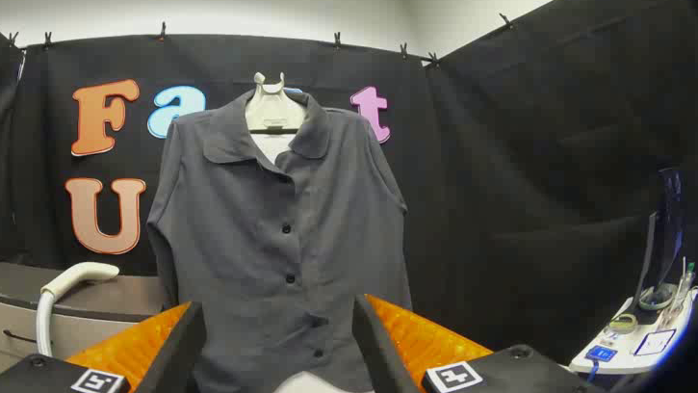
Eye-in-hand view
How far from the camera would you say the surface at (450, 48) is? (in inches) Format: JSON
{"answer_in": 75.9}
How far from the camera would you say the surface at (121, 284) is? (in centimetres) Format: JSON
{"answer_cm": 53.1}
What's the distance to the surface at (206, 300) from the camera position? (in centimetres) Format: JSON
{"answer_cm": 45.2}
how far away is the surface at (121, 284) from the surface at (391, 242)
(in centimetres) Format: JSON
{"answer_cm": 57.6}
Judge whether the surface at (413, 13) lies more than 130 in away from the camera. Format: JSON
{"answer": false}
